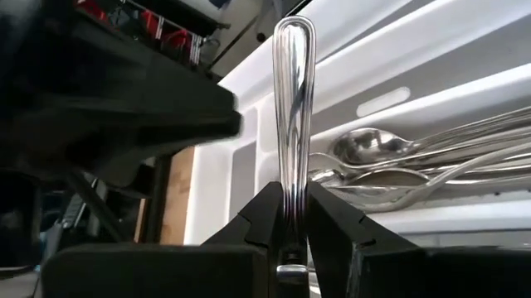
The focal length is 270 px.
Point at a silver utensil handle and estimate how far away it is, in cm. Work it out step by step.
Position in the image: (294, 36)
Edges: (294, 16), (294, 236)
Size in the image = 236 - 16 = 220 px
Actual size ≈ 8.1 cm
Distance = focal length × actual size / size in the image = 270 × 8.1 / 220 = 9.9 cm
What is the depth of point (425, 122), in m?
0.153
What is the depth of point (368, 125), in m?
0.172
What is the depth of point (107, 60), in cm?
10.8
